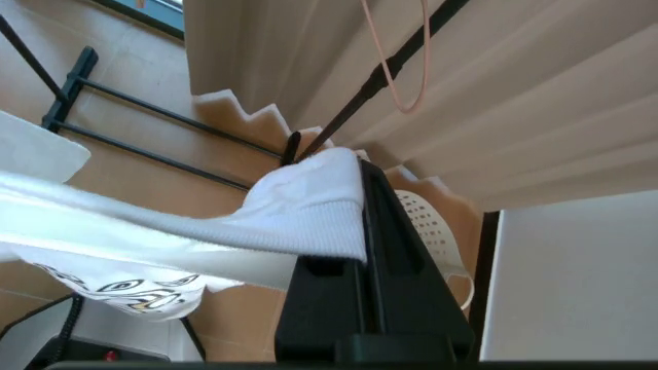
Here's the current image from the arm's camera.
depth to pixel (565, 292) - 110.6 cm
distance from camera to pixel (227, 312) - 114.9 cm
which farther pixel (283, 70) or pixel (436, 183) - pixel (436, 183)
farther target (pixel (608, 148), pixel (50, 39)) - pixel (50, 39)
